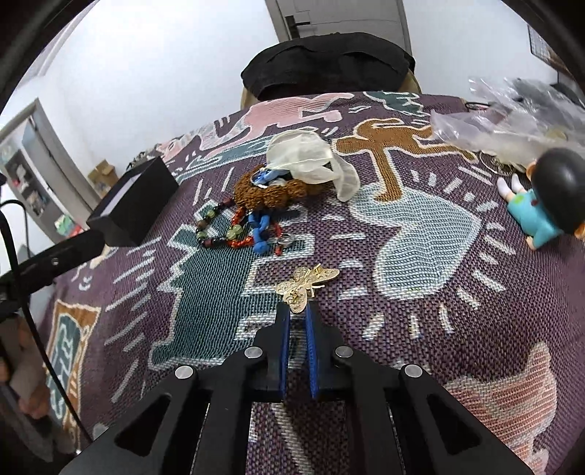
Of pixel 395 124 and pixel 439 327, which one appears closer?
pixel 439 327

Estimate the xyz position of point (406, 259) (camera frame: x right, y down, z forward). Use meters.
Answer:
(0.074, 0.006, 0.139)

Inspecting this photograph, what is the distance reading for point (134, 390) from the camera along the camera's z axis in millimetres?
120

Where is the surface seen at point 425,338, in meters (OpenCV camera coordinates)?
(0.071, 0.048, 0.103)

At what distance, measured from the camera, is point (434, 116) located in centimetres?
19.2

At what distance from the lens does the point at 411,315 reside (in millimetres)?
114

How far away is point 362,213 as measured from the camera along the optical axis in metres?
0.174

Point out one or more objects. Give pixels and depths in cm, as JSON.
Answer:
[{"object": "gold butterfly brooch", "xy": [307, 287], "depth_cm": 14.3}]

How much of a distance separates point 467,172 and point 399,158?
0.079 m

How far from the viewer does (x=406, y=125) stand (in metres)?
0.251

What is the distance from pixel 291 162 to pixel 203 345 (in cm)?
15.6

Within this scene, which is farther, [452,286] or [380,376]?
[452,286]

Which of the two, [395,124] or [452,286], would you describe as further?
[395,124]

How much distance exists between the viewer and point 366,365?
71 millimetres

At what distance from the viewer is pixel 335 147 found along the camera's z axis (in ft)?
0.815

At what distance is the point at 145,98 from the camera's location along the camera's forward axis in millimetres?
1229

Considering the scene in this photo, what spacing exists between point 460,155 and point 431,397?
25.6 centimetres

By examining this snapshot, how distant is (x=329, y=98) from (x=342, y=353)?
41.6 cm
